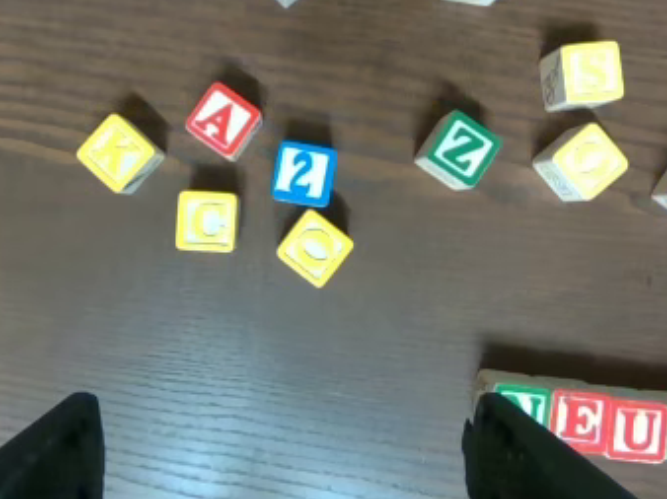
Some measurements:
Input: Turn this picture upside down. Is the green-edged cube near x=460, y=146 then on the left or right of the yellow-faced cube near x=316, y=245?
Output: left
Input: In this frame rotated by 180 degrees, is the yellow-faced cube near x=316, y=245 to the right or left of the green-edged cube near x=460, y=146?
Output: right
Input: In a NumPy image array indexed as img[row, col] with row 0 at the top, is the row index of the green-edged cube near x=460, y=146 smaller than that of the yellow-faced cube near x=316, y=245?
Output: yes
